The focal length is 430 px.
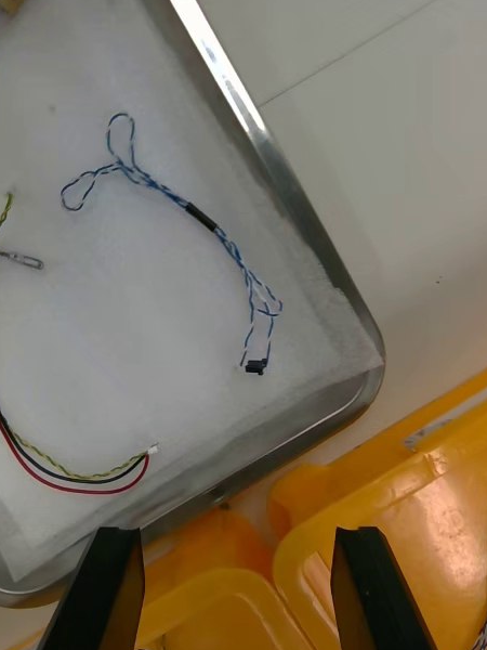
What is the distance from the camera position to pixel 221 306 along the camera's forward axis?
242 mm

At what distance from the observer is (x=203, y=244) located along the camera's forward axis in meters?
0.24

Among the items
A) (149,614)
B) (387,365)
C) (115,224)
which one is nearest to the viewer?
(149,614)

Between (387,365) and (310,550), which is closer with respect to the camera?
(310,550)

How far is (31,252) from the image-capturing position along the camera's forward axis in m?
0.23

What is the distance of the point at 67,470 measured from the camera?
0.798 ft

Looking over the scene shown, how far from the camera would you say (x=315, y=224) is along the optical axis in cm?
21.3

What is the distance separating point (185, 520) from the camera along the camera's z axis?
0.743 feet

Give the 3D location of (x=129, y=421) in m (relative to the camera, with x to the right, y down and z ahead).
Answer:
(-0.066, 0.056, 0.243)

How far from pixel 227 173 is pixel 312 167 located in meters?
0.05

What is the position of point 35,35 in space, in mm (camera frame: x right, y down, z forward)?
(-108, -150, 220)

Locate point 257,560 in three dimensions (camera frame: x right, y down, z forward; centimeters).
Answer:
(0.7, 11.9, 21.3)

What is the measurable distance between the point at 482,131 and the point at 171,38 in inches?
7.26

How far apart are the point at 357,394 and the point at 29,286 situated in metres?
0.19

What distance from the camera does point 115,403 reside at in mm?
242

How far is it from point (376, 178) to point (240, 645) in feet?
0.99

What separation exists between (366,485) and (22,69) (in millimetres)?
271

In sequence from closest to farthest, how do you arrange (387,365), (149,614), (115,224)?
(149,614) < (115,224) < (387,365)

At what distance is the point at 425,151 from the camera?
0.820ft

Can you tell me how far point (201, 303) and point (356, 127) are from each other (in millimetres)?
134

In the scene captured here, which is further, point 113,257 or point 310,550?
point 113,257

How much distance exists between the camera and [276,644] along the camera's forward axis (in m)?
0.20

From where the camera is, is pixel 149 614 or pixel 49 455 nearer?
pixel 149 614
